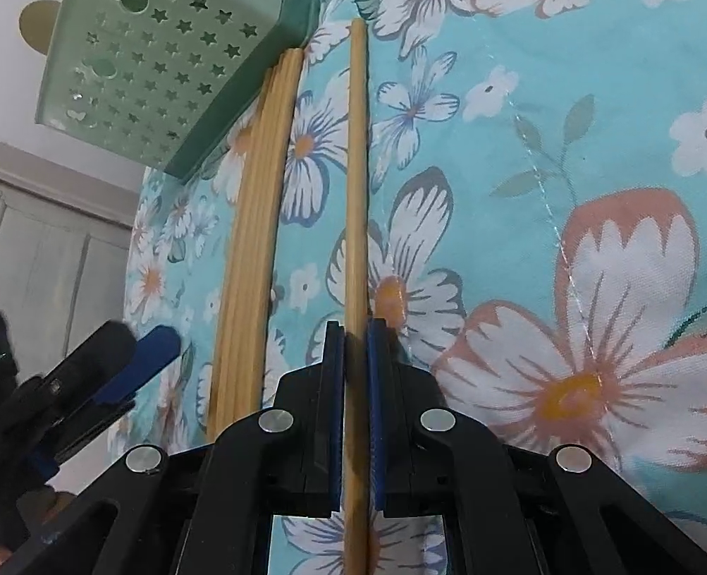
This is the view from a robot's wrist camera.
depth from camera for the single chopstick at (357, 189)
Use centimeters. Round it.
14 cm
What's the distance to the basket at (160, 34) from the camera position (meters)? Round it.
0.19 m
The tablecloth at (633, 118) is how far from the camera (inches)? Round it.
3 in
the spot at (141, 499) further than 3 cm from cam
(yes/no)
yes
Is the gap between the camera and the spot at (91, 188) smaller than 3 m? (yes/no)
yes
